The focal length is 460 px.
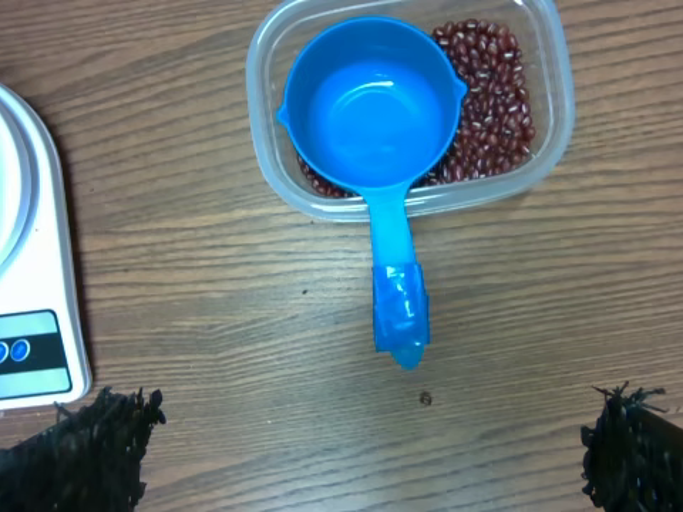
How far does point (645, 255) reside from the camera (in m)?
0.281

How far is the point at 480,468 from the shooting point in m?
0.294

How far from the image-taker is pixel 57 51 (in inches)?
12.67

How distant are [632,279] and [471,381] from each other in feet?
0.402

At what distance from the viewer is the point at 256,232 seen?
1.012ft

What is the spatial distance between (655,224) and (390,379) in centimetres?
19.7

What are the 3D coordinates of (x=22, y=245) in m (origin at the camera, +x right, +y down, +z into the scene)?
(-0.198, -0.007, 0.300)

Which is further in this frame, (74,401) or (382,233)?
(74,401)

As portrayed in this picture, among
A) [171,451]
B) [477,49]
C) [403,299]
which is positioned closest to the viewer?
[403,299]

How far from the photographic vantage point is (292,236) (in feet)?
1.004

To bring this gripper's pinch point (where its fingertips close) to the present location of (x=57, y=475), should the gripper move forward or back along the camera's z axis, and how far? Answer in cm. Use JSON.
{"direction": "back", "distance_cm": 2.2}

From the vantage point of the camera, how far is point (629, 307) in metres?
0.283

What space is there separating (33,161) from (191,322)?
138mm

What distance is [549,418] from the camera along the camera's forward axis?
28.9 cm

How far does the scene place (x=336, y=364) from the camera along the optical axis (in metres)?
0.304

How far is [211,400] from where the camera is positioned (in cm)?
31.3

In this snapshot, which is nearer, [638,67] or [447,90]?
[447,90]

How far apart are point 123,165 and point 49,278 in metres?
0.085

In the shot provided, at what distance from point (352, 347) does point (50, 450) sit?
0.239m

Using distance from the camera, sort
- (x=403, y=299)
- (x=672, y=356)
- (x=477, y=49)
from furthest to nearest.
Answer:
(x=672, y=356) > (x=477, y=49) > (x=403, y=299)

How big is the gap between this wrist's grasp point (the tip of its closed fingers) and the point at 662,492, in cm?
5.2

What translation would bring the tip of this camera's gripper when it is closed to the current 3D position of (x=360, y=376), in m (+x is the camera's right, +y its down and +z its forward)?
(0.006, 0.044, 0.207)

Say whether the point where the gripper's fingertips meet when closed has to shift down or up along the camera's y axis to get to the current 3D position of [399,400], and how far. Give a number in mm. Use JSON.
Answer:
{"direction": "down", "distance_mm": 60}

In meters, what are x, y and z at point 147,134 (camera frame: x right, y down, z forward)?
(-0.129, -0.081, 0.316)

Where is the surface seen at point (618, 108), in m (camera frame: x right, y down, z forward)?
(0.178, -0.095, 0.282)

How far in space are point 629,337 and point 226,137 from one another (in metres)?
0.293
